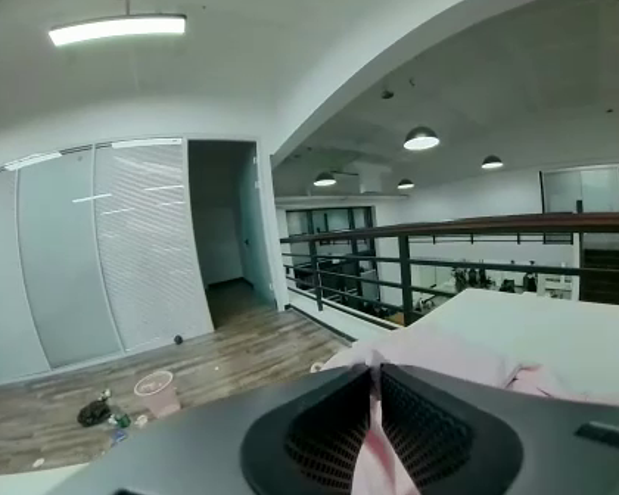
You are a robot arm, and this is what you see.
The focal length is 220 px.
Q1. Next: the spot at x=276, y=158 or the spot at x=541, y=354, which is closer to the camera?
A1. the spot at x=541, y=354

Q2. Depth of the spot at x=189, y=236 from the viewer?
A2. approximately 2.57 m

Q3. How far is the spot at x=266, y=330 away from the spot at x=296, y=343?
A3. approximately 0.55 m

